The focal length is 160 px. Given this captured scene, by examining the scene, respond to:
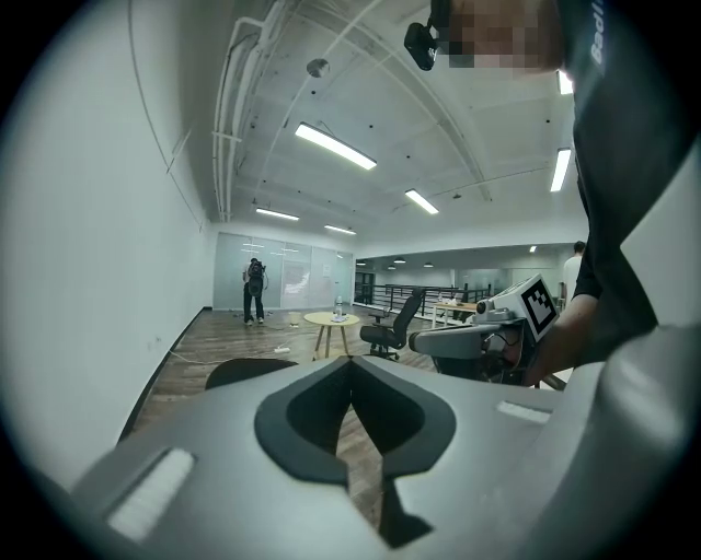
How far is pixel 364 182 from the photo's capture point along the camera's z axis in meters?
3.546

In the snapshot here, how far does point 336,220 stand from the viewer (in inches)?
218.36

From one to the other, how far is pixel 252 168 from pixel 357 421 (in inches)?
185.45

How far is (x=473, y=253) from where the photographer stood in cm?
393.9

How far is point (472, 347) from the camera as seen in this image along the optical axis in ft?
0.495

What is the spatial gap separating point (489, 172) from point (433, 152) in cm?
118.5

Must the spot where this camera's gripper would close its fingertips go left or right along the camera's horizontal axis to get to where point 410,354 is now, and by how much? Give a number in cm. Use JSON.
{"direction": "right", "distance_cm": 89.3}

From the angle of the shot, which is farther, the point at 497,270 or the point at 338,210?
the point at 338,210

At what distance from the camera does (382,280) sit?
17.708ft

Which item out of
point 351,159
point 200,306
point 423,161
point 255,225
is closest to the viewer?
point 351,159

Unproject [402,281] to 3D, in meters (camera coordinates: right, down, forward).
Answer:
(1.675, 0.179, 5.042)

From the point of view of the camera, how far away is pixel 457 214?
12.732ft

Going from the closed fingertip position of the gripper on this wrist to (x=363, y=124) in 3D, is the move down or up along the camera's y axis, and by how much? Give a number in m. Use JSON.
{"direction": "up", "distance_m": 2.364}

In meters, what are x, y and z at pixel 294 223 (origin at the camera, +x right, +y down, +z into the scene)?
(-1.730, -1.654, 4.960)

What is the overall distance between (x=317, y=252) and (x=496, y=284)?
539.1 centimetres

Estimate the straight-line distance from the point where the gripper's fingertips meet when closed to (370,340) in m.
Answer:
1.940

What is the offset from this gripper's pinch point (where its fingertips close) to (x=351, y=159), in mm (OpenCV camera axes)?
(19, -1574, 1782)

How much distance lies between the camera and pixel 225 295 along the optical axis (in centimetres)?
393.7

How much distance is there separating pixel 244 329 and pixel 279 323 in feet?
2.739

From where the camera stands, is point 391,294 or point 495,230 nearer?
point 495,230

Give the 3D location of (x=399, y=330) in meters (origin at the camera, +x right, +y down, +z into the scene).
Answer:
(0.589, 0.647, 1.845)

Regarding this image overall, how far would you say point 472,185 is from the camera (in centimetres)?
254.2

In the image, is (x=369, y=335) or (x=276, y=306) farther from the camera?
(x=276, y=306)

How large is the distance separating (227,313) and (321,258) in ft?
10.613

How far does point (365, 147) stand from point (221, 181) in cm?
250.5

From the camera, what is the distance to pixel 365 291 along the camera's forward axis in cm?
535.1

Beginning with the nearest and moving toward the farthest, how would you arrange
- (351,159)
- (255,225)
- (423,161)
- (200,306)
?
(351,159)
(423,161)
(200,306)
(255,225)
